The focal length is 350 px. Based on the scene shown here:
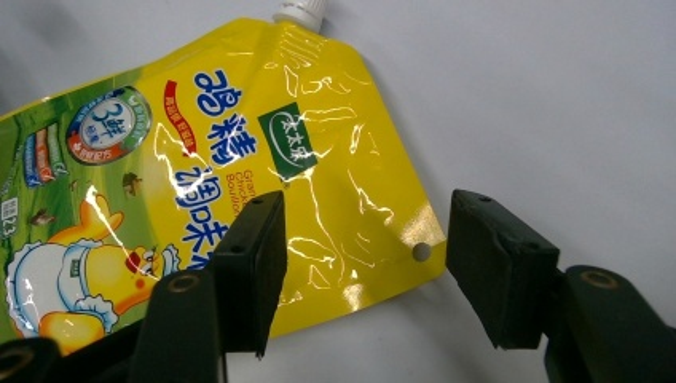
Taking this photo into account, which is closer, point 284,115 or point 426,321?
point 426,321

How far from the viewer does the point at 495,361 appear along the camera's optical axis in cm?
12.1

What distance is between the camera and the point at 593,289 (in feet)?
0.204

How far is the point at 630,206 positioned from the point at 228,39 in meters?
0.183

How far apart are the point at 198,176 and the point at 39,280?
79 millimetres

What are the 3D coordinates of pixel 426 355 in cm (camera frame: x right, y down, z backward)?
(3.3, 6.0, -12.7)

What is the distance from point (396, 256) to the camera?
123 millimetres

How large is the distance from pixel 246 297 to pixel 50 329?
0.130 metres

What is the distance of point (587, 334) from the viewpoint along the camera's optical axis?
0.180ft

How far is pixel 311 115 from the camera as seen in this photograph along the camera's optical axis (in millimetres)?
150

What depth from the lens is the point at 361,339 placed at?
133mm

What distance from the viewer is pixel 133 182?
151 millimetres

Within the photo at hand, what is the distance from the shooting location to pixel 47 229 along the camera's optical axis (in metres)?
0.150

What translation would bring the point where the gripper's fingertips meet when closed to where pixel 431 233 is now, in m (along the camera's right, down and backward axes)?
(0.024, 0.006, -0.008)

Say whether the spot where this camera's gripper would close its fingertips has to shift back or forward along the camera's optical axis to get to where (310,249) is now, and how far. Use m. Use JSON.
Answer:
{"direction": "forward", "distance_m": 0.024}

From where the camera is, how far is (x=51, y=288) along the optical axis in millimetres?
145

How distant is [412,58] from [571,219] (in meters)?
0.094

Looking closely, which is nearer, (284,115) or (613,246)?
(613,246)

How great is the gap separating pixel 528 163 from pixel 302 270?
0.098m

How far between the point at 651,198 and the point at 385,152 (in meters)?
0.096

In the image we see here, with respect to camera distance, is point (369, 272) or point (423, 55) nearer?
point (369, 272)

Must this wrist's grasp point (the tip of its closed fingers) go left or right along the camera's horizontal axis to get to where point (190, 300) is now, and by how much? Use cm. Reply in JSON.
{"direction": "left", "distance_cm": 3.5}

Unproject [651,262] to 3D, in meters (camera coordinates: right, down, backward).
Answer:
(0.108, 0.024, -0.118)

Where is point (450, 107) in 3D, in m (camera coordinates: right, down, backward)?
(0.049, -0.036, -0.148)

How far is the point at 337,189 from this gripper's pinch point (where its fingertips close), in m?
0.030
